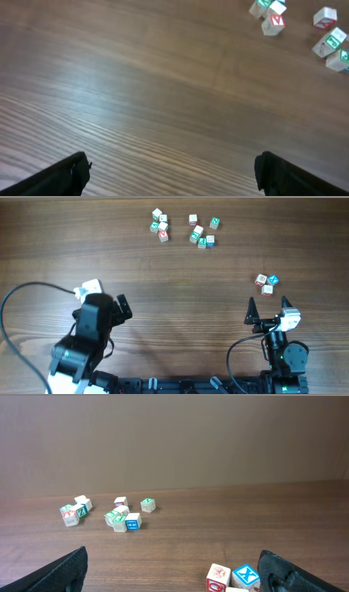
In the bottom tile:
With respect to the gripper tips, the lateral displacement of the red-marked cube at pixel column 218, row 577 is 6.7 cm right.
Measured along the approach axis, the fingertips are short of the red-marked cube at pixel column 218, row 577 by 11.4 cm.
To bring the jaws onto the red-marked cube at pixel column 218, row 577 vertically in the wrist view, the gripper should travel 15.0 cm down.
